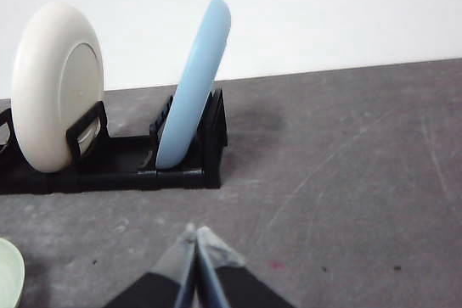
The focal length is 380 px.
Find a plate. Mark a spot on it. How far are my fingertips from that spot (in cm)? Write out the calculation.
Where the fingertips would meet: at (196, 237), depth ≈ 13.4 cm
Plate: at (57, 84), depth ≈ 38.2 cm
Forward = object depth - fingertip depth = 38.2 - 13.4 = 24.8 cm
Right of the fingertips ≈ -13.9 cm
Down from the fingertips ≈ -10.4 cm
Total distance = √(forward² + right² + down²) = √(24.8² + (-13.9)² + (-10.4)²) = 30.3 cm
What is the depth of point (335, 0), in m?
0.662
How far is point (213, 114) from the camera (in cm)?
41.2
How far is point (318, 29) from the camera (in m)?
0.687
